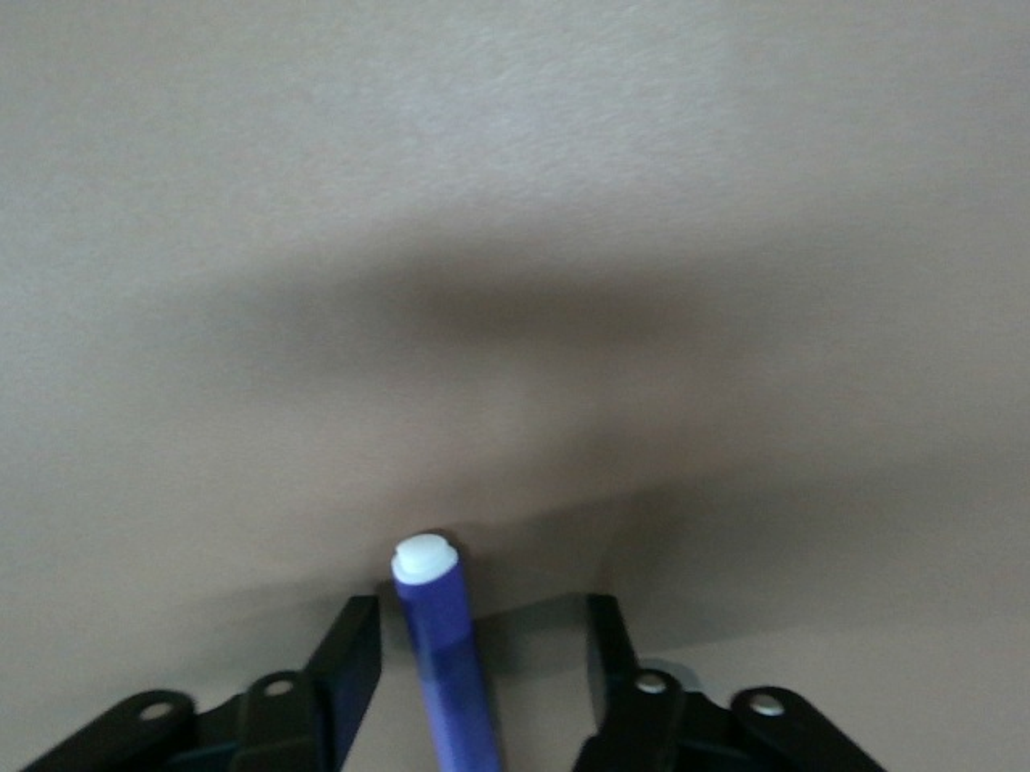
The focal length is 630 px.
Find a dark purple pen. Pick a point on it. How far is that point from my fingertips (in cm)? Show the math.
Where the fingertips would meet: at (480, 628), depth ≈ 16.4 cm
Dark purple pen: at (446, 650), depth ≈ 14.7 cm
Ahead = object depth - fingertip depth = 14.7 - 16.4 = -1.7 cm
Right of the fingertips ≈ -0.7 cm
Down from the fingertips ≈ -0.1 cm
Total distance = √(ahead² + right² + down²) = √((-1.7)² + (-0.7)² + (-0.1)²) = 1.8 cm
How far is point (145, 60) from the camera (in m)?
0.119
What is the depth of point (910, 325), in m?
0.130
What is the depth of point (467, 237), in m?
0.128
